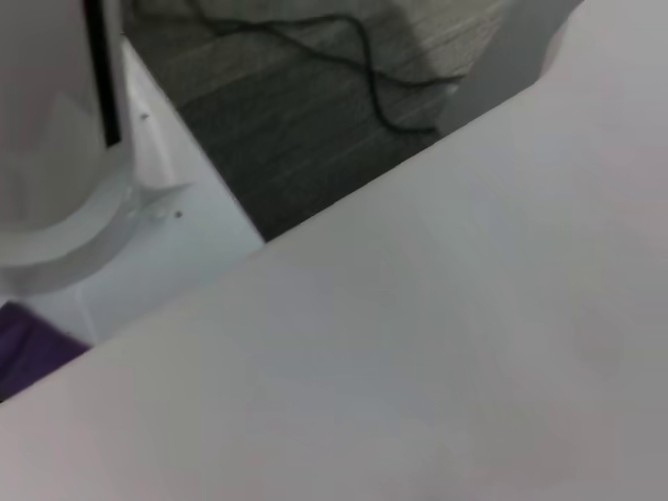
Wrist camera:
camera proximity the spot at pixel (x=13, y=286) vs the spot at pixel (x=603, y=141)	The spot at pixel (x=603, y=141).
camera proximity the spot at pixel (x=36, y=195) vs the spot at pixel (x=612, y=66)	The spot at pixel (x=612, y=66).
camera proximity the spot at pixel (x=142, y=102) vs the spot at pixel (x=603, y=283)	The spot at pixel (x=603, y=283).
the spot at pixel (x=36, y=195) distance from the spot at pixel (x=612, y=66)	530mm.
